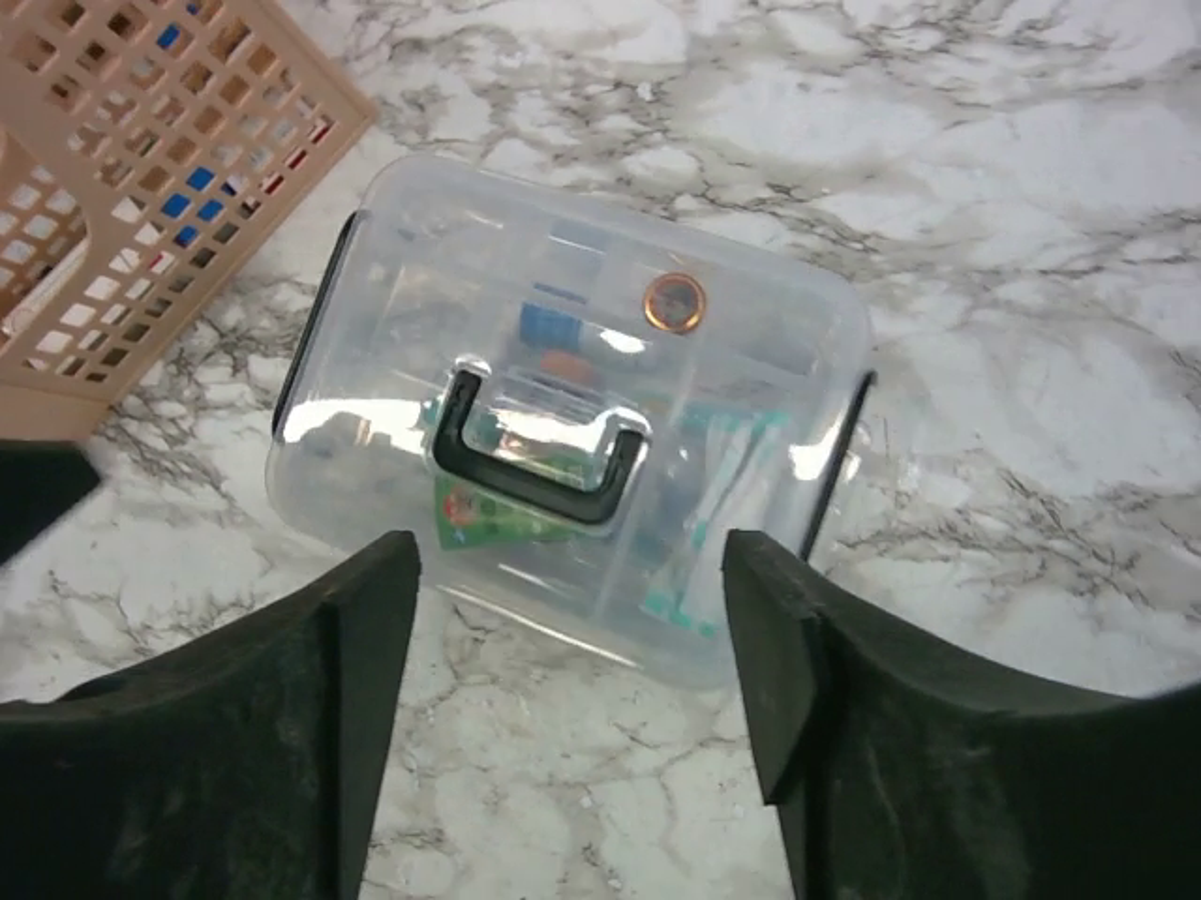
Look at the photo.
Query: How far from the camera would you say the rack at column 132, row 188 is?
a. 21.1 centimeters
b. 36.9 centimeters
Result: b
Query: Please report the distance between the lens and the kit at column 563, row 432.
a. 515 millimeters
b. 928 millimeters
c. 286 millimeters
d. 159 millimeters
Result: c
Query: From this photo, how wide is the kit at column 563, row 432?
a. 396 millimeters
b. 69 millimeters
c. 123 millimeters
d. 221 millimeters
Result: d
